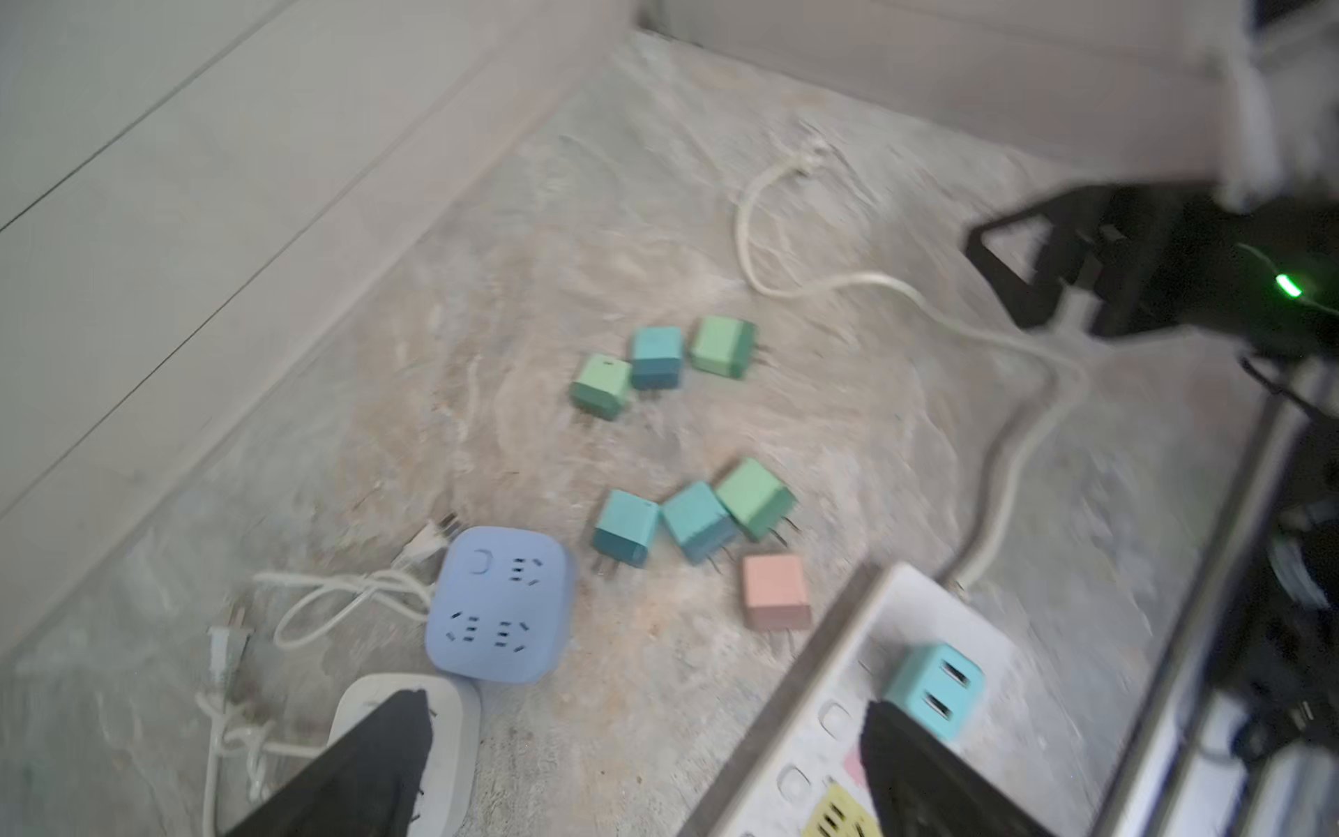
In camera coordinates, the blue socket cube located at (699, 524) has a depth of 0.34 m.
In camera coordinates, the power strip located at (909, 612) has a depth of 0.29 m.
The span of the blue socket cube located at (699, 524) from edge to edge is 0.04 m.
